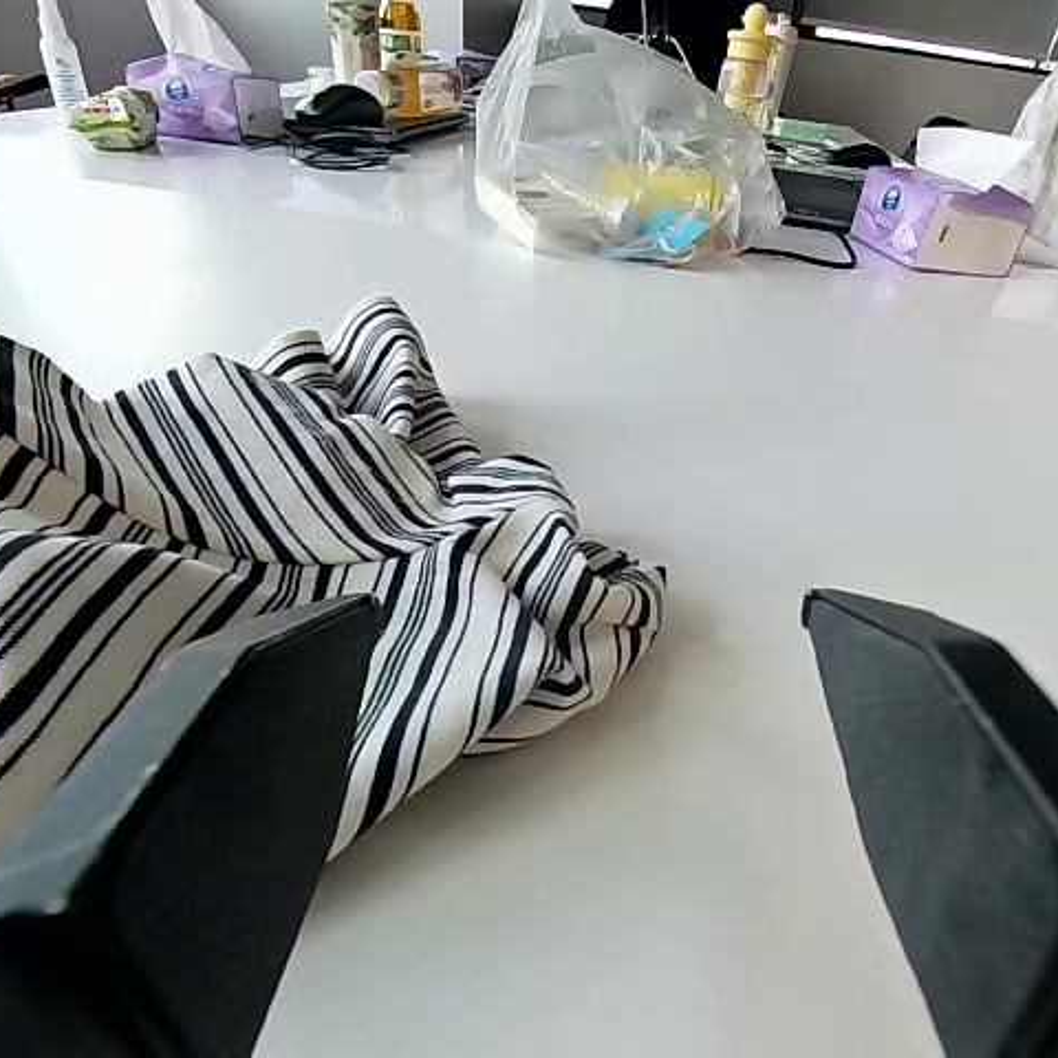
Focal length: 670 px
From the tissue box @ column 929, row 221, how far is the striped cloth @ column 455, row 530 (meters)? 0.575
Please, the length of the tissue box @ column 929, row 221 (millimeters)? 144
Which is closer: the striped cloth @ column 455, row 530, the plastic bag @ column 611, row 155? striped cloth
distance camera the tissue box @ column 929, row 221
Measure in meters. 0.567
